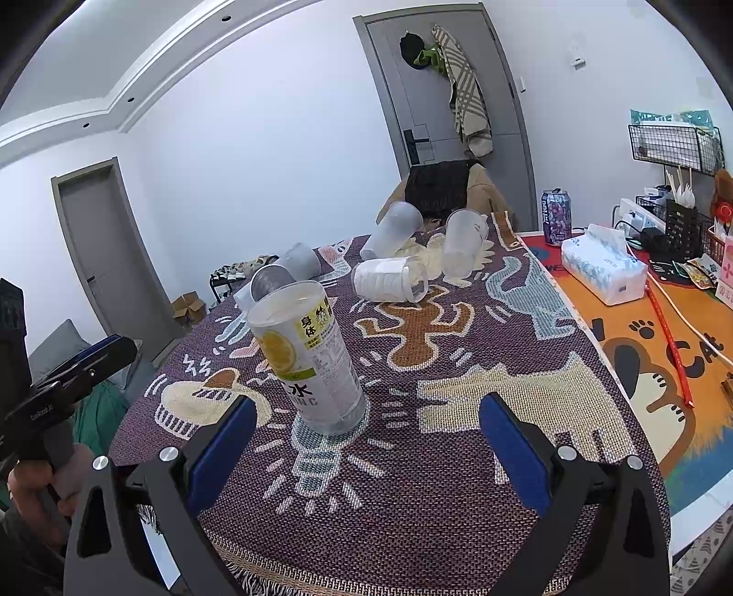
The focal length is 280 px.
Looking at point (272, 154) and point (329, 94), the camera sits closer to point (329, 94).
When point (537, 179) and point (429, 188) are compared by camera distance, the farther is point (537, 179).
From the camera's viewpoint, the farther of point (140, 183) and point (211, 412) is point (140, 183).
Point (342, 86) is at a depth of 138 cm.
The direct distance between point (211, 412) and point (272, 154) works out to 192 cm.
